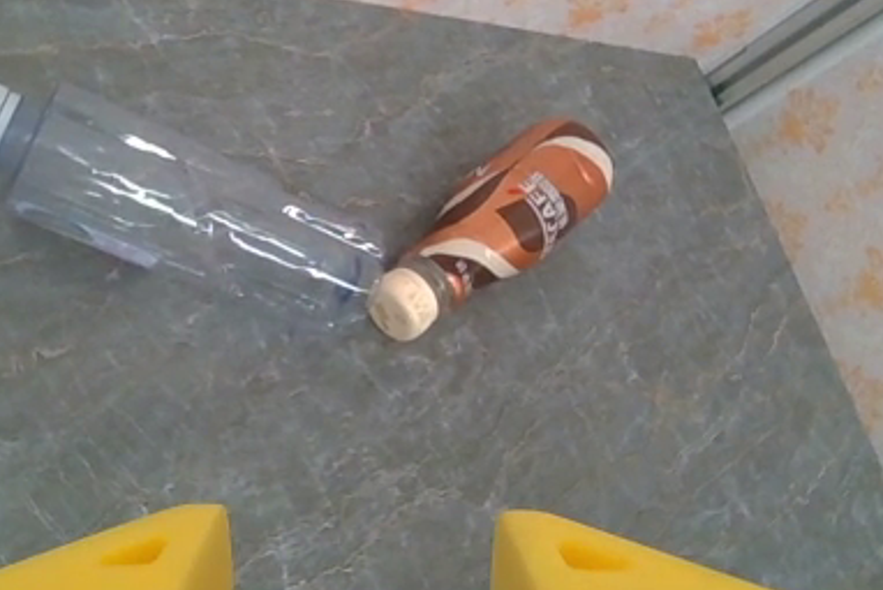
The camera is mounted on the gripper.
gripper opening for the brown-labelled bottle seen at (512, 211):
5 cm
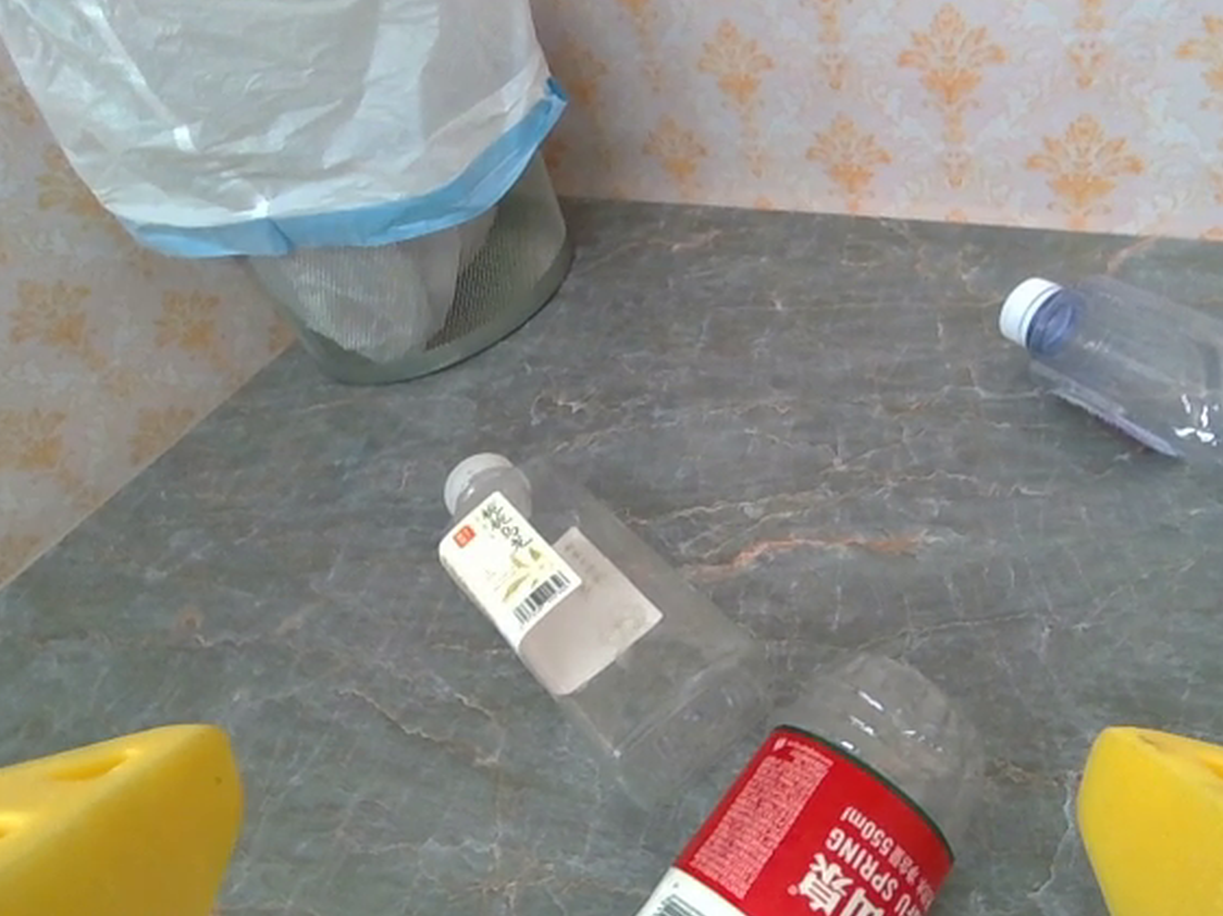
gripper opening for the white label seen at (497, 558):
4 cm
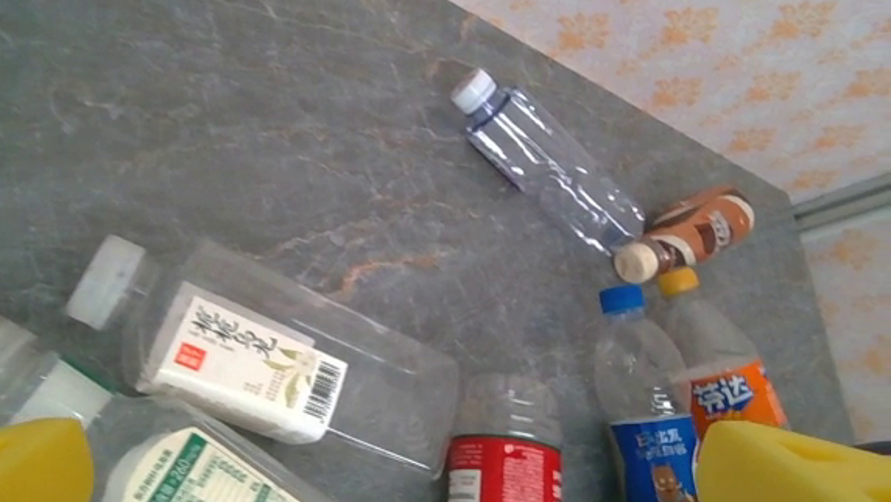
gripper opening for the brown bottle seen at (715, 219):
5 cm
